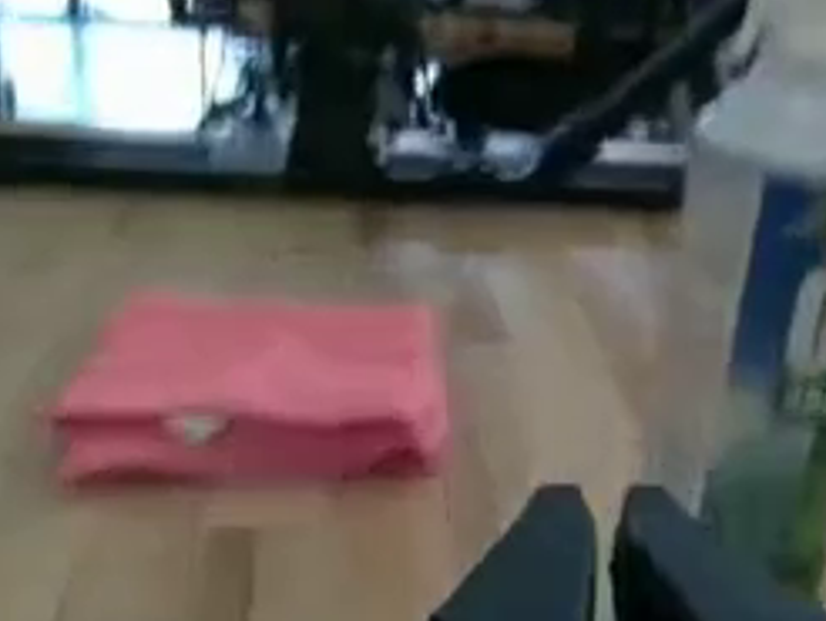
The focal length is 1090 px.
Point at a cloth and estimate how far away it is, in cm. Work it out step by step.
Position in the image: (260, 380)
Opposite edges: (65, 387), (444, 387)
Size in the image = 444 - 65 = 379 px
Physical size ≈ 14.4 cm
Distance from the camera = focal length * physical size / size in the image = 1090 * 14.4 / 379 = 41.4 cm
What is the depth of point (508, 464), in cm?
39.7
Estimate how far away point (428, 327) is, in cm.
49.6
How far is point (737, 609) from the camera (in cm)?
7.6
